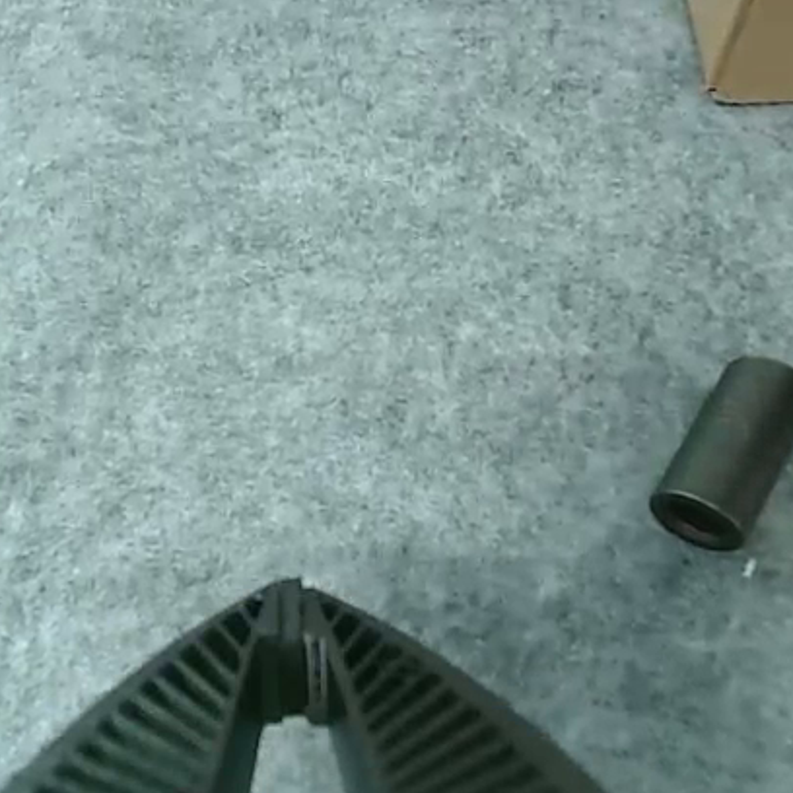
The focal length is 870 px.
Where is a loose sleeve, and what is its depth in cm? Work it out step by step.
Pixel: (735, 453)
Edge pixels: (687, 541), (779, 361)
Apparent size = sqrt((779 - 687)^2 + (541 - 361)^2) = 202 px
True size ≈ 3.7 cm
Distance = focal length * true size / apparent size = 870 * 3.7 / 202 = 15.9 cm
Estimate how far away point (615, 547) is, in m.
0.168
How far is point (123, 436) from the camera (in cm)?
18.2
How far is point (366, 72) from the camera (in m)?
0.220
